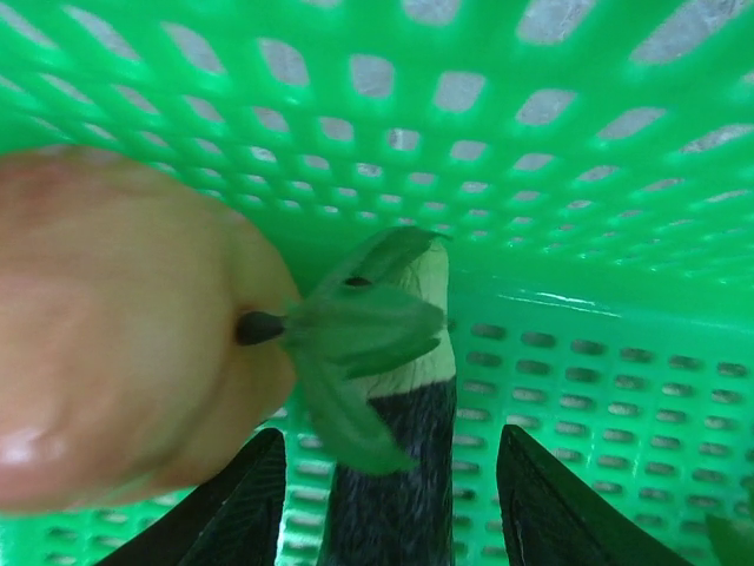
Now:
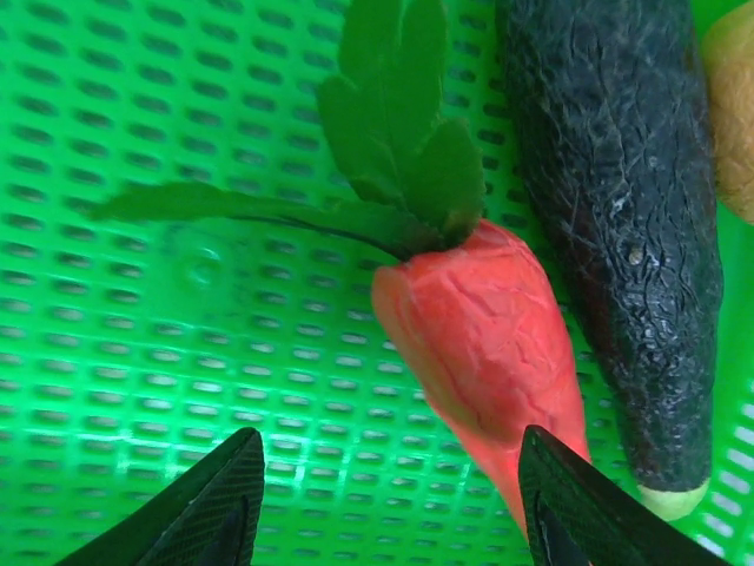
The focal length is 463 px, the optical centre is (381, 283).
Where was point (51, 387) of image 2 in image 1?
out of view
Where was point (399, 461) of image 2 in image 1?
out of view
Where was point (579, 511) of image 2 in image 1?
on the gripper
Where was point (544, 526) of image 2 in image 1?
on the gripper
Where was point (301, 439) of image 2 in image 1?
out of view
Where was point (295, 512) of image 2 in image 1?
out of view
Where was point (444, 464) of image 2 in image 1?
out of view
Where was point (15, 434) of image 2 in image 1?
out of view
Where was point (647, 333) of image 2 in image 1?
moved
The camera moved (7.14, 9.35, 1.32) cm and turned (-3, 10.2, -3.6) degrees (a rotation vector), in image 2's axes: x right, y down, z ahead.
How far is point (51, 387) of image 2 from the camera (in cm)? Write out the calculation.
Match in image 1: out of view, so can't triangulate
Depth ≈ 11.1 cm
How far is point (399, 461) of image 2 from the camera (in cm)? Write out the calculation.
Match in image 1: out of view, so can't triangulate
Depth ≈ 13.2 cm
